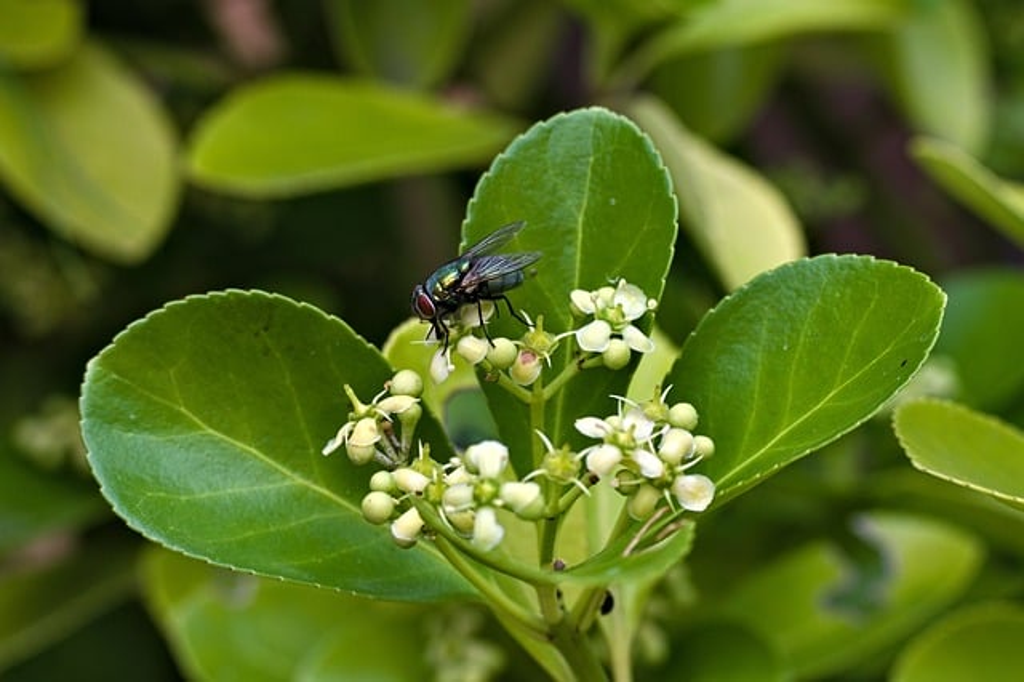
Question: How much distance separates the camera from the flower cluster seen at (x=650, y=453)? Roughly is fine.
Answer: around 16 cm

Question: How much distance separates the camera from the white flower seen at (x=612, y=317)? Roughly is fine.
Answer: around 16 cm

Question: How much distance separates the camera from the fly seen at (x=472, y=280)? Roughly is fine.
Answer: around 17 cm

